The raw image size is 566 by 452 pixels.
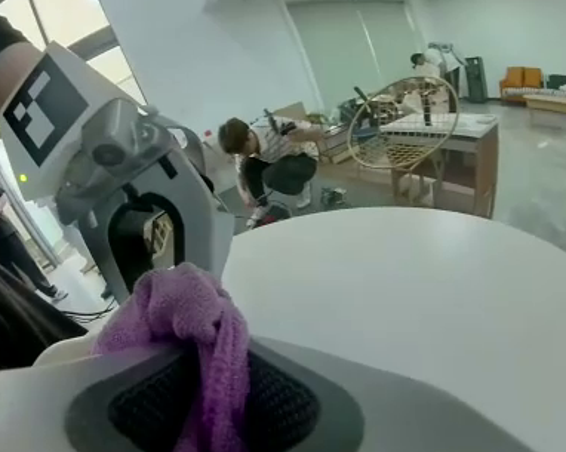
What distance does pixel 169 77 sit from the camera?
220.0 centimetres

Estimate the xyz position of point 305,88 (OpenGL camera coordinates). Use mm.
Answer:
(412, 1980, -3053)

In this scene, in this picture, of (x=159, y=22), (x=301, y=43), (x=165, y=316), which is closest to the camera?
(x=165, y=316)

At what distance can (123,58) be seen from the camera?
2.031m

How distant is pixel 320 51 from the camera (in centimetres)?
297.6

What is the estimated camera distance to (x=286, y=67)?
2.815 m

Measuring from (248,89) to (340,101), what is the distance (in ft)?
5.069

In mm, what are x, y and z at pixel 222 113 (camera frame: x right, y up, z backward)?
(-714, 1461, -2647)

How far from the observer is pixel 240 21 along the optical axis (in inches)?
90.53

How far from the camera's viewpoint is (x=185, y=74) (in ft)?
7.449

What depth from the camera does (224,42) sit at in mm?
2319

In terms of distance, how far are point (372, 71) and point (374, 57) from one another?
0.274 meters

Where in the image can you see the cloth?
(222, 378)

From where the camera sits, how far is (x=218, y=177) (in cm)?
299.3

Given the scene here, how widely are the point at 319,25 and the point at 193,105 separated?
2317 millimetres

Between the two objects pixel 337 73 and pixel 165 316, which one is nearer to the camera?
pixel 165 316

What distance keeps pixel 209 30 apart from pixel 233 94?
2.920 feet

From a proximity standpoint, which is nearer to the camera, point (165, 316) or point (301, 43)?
point (165, 316)
